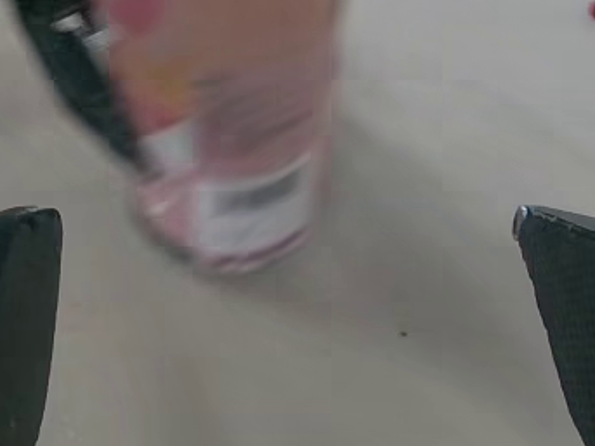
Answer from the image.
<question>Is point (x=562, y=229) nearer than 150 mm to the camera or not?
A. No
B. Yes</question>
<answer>B</answer>
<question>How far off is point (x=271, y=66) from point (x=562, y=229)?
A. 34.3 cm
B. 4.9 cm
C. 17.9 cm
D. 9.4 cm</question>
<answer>D</answer>
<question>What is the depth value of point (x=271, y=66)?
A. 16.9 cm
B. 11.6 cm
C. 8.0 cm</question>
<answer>A</answer>
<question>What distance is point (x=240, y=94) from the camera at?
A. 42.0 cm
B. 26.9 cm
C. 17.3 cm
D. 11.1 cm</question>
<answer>C</answer>
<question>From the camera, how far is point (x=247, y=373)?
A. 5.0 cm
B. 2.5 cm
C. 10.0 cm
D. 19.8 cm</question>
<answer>D</answer>
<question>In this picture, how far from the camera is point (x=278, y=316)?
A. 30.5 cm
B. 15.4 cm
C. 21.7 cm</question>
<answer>C</answer>
